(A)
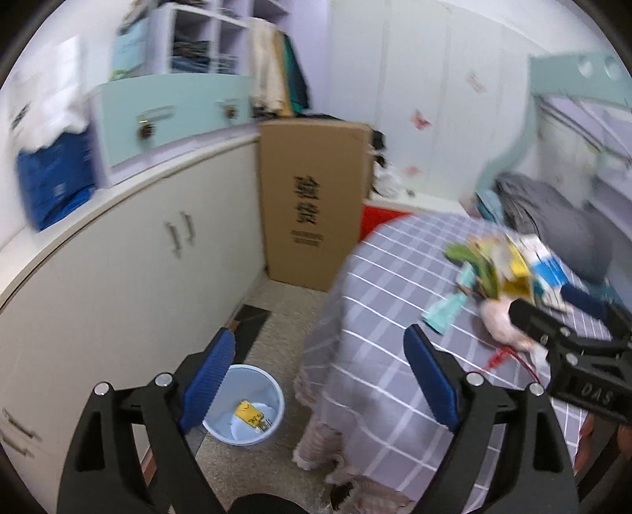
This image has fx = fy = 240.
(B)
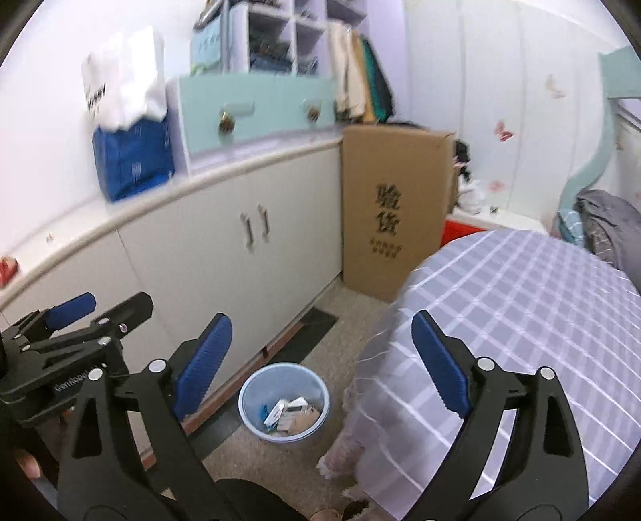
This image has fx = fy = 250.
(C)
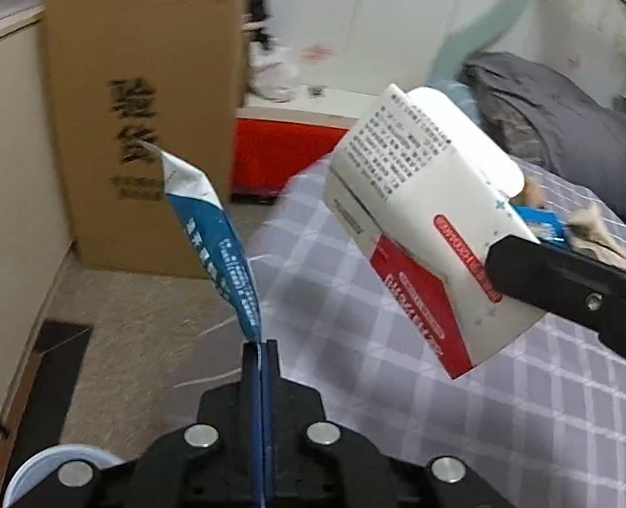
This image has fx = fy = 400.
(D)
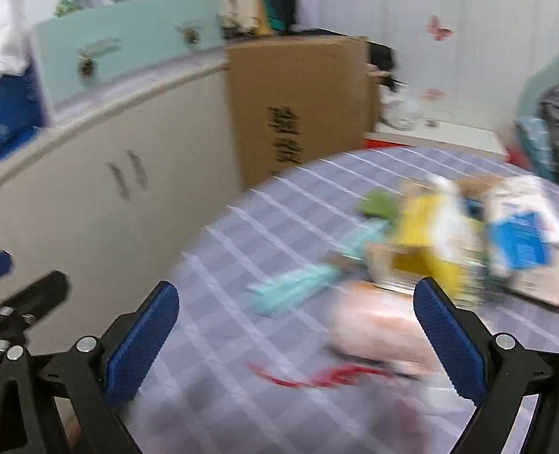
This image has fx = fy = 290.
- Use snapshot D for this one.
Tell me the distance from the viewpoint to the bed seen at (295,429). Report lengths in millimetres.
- Roughly 152 millimeters
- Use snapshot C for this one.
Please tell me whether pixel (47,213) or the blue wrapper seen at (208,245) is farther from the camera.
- Pixel (47,213)
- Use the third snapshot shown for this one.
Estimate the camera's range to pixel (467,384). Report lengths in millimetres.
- Roughly 213 millimeters
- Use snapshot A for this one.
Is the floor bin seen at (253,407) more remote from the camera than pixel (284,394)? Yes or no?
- No
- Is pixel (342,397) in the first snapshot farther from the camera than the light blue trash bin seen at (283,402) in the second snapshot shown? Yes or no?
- No
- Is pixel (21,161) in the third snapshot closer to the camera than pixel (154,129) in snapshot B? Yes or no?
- No
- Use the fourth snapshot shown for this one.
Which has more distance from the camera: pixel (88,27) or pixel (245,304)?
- Pixel (88,27)
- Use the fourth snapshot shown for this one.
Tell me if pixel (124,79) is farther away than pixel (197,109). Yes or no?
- No
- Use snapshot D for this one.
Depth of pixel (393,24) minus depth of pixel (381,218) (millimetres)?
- Roughly 813 millimeters
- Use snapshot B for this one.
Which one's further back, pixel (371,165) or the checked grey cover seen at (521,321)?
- Pixel (371,165)
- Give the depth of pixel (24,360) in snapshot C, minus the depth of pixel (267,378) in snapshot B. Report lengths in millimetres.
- 117 millimeters
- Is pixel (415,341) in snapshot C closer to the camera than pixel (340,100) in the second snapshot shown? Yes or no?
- Yes
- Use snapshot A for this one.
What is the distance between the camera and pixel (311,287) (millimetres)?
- Roughly 1285 millimeters
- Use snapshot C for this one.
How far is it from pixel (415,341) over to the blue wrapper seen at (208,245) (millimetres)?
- Roughly 152 millimeters
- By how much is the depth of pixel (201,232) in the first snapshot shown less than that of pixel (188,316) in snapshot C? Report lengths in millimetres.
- 313 millimeters
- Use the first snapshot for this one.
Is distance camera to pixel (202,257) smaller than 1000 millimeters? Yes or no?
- Yes
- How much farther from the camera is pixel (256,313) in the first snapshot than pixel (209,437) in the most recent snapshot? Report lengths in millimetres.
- 988 millimeters
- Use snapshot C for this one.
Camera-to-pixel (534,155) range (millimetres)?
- Roughly 1041 millimeters
